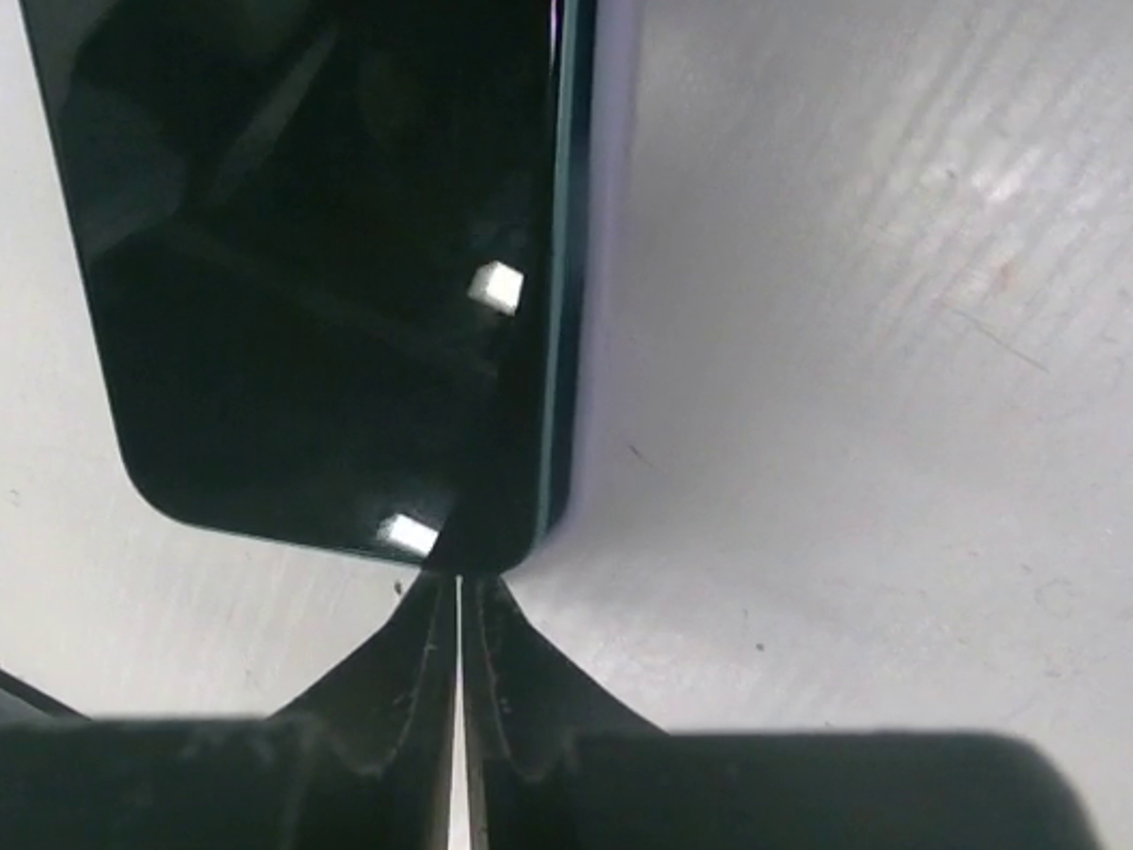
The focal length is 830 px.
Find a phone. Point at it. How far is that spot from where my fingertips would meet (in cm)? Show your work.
Where the fingertips would meet: pixel (455, 561), depth ≈ 14.9 cm
Phone: pixel (322, 145), depth ≈ 10.8 cm
Ahead = object depth − fingertip depth = 10.8 − 14.9 = -4.1 cm
Right of the fingertips ≈ -1.7 cm
Down from the fingertips ≈ -5.9 cm
Total distance = √(ahead² + right² + down²) = √((-4.1)² + (-1.7)² + (-5.9)²) = 7.4 cm
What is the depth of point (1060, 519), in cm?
12.3
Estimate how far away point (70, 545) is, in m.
0.18
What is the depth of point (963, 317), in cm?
11.5
